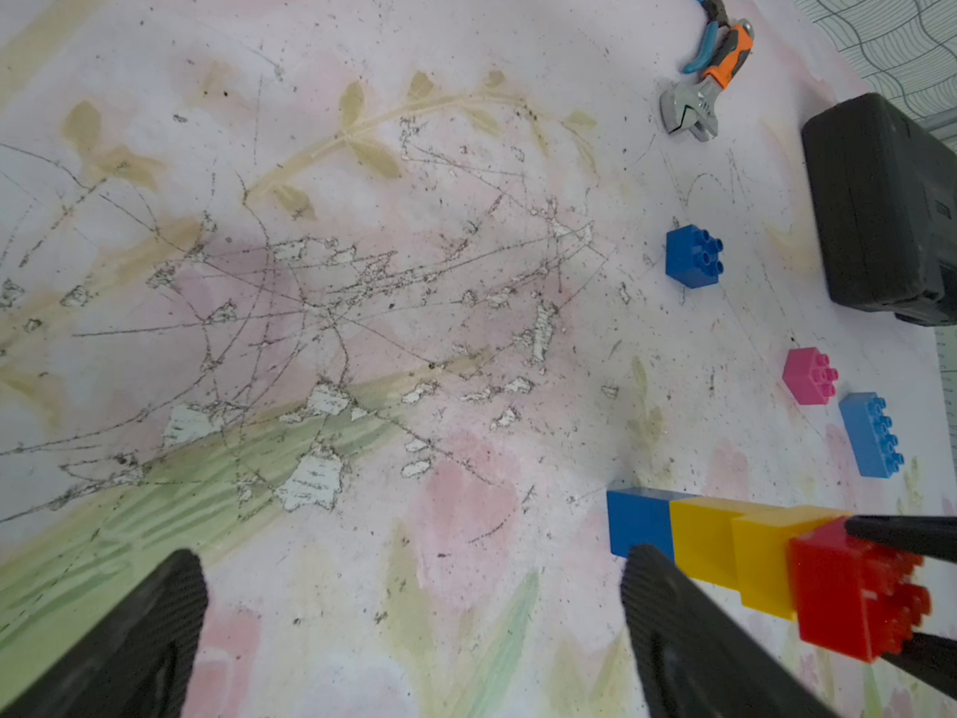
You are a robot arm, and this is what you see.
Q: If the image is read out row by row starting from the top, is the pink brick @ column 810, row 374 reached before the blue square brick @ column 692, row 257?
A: no
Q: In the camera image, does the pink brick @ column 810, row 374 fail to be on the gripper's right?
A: no
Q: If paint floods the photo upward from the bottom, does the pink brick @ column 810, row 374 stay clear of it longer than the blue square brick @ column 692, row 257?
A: no
